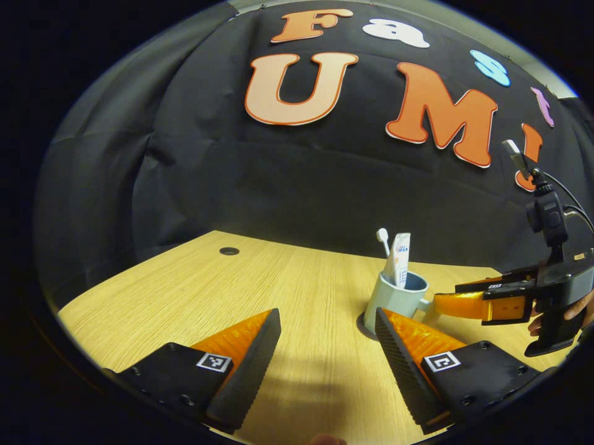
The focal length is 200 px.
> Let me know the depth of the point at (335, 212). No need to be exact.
537 millimeters
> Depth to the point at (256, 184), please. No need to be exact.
553 millimeters
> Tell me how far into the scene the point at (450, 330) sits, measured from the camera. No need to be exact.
206 millimeters
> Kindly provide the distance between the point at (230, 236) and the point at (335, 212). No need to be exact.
336 millimeters
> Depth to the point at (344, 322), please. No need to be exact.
254 millimeters
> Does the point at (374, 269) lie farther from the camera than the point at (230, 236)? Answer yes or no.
no
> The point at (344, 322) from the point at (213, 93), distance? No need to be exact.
750 millimeters
